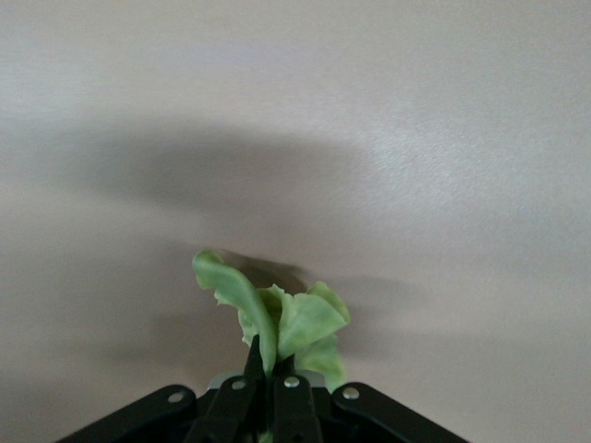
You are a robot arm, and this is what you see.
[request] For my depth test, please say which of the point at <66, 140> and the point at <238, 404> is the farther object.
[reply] The point at <66, 140>.
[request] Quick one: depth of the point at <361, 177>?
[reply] 16.3 centimeters.
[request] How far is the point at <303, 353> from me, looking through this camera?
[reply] 14.3 centimeters.
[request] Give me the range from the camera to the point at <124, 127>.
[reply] 16.2 centimeters.
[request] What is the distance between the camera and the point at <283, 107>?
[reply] 15.9 centimeters.
